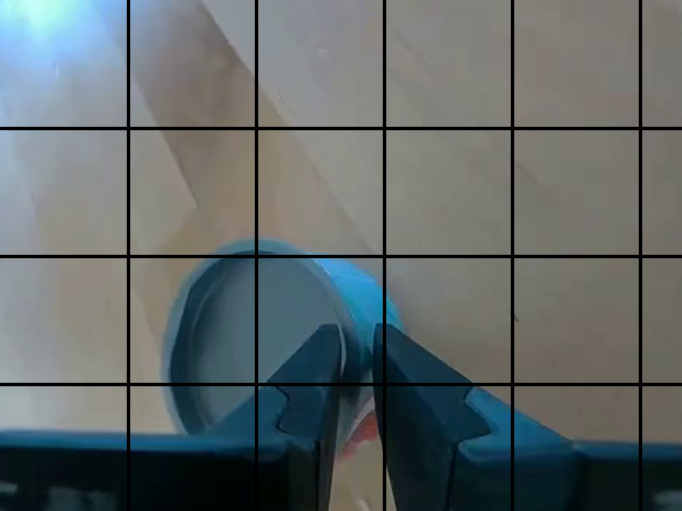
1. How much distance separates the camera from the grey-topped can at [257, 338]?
12 cm.
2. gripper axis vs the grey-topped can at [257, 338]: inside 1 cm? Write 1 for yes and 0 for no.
0
